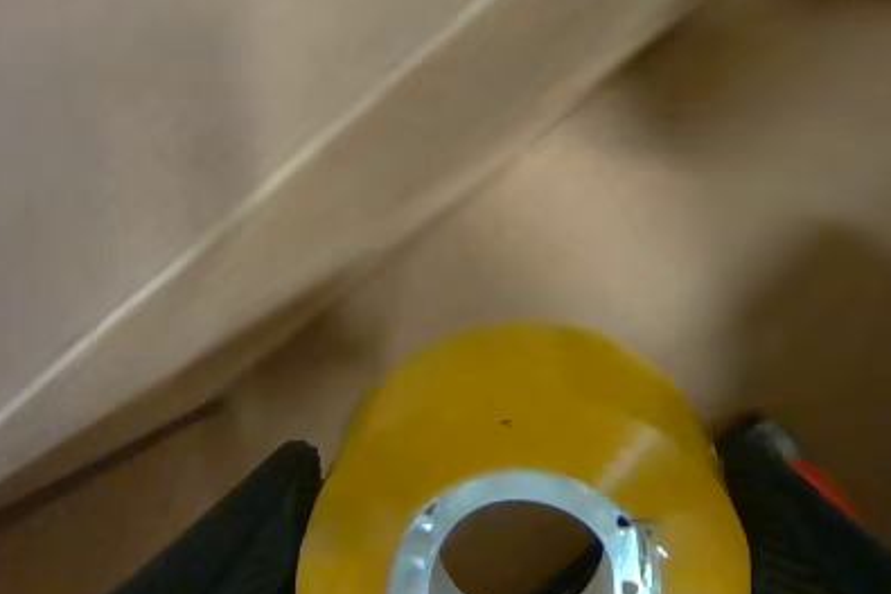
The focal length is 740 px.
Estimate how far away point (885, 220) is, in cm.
16.3
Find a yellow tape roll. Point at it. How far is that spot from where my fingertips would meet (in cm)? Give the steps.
Where the fingertips would meet: pixel (523, 478), depth ≈ 9.5 cm
Yellow tape roll: pixel (522, 416), depth ≈ 7.3 cm
Ahead = object depth - fingertip depth = 7.3 - 9.5 = -2.2 cm
Right of the fingertips ≈ 0.0 cm
Down from the fingertips ≈ -1.4 cm
Distance = √(ahead² + right² + down²) = √((-2.2)² + 0.0² + (-1.4)²) = 2.6 cm
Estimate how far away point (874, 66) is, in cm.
16.2
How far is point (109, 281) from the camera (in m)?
0.082
